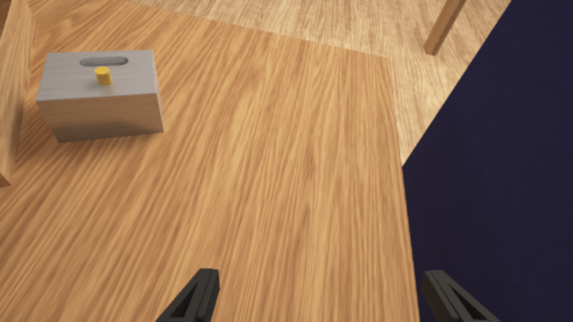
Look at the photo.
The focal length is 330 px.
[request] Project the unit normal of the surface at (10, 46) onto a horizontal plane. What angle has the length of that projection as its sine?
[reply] Approx. 90 degrees
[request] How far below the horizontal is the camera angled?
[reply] Approx. 49 degrees
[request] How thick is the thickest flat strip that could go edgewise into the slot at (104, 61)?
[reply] Approx. 1.8 cm
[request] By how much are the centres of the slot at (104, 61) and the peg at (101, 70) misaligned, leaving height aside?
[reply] Approx. 3.8 cm
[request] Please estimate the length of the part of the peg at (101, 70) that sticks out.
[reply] Approx. 1.4 cm
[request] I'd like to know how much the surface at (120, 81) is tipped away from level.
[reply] Approx. 0 degrees
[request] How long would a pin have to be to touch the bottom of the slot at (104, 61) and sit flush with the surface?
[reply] Approx. 0.8 cm
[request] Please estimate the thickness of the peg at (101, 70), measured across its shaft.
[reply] Approx. 1.4 cm
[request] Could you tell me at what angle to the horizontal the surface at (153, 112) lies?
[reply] Approx. 90 degrees
